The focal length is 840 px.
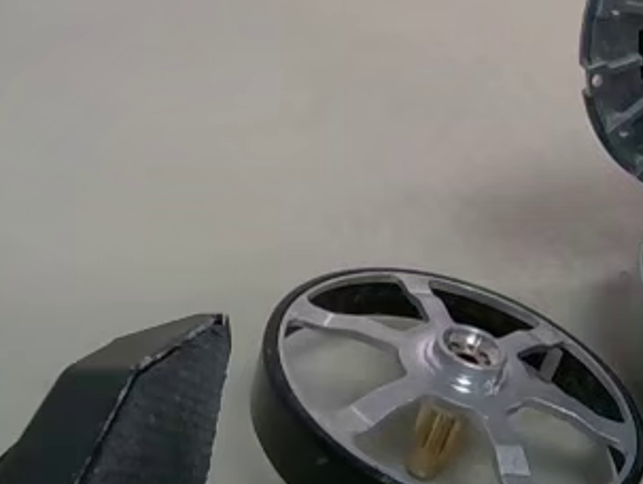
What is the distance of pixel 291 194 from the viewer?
27.0 cm

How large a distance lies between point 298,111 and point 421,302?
0.477ft

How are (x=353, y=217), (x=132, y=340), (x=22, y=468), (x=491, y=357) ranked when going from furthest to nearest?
(x=353, y=217)
(x=491, y=357)
(x=132, y=340)
(x=22, y=468)

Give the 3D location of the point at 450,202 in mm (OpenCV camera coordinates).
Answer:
(41, -12, 261)

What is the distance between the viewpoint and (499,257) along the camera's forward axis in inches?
9.31

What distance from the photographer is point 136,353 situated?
3.28 inches

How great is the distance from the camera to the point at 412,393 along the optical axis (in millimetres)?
164

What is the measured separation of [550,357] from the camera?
185mm

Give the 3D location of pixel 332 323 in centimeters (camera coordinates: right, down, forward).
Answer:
(0.3, 1.8, 18.2)

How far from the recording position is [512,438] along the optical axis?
0.518 ft

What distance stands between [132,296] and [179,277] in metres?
0.014

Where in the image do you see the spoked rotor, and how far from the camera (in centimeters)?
[450,421], 16.5 centimeters

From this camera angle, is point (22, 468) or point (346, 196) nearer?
point (22, 468)

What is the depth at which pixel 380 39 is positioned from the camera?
0.370 m

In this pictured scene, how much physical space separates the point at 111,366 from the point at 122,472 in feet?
0.037

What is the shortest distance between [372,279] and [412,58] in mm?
181

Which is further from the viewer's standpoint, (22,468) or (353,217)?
(353,217)

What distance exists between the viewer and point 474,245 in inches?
9.54
